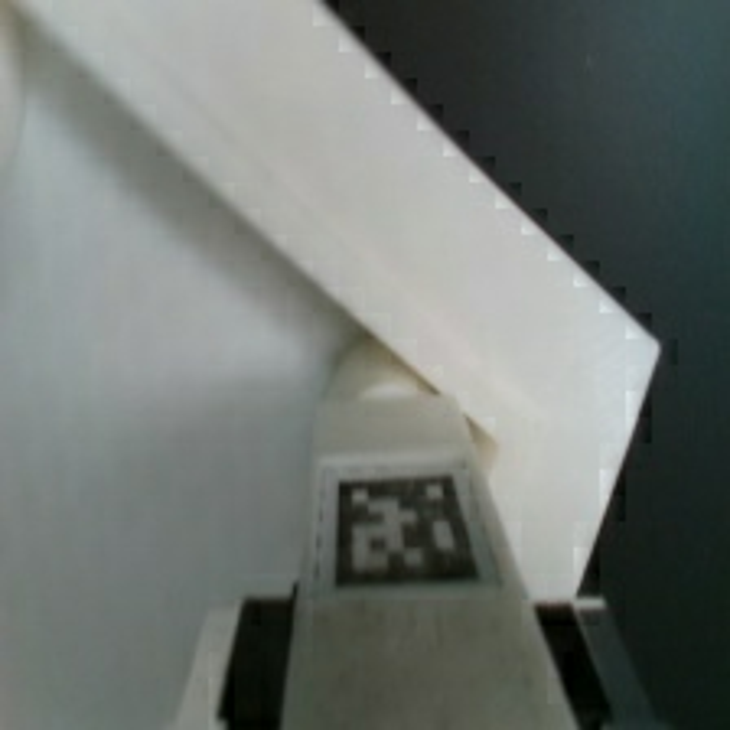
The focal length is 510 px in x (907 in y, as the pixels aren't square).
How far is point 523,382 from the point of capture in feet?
0.36

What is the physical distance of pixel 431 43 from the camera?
12.8 centimetres

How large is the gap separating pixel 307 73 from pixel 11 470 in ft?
0.33

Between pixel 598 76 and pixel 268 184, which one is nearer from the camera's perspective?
pixel 268 184

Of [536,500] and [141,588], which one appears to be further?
[141,588]

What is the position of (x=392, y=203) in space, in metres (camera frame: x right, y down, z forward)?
(0.004, -0.017, 0.102)

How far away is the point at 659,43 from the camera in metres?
0.13

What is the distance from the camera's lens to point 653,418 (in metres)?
0.15

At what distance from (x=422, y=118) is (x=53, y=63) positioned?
86mm

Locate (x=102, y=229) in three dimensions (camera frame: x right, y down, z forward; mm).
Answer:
(-65, -18, 125)

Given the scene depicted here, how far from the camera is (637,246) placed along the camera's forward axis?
0.14 m

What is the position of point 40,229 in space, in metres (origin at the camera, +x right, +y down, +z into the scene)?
(-0.080, -0.018, 0.125)

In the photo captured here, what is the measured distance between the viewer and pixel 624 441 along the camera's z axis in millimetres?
115

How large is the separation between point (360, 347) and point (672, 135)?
0.289 ft

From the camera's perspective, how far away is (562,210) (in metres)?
0.14

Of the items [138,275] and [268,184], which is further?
[138,275]

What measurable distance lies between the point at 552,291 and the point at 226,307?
0.08 metres

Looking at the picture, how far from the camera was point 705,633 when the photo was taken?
0.16 metres

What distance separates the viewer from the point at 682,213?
13.8 centimetres

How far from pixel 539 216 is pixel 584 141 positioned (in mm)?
15
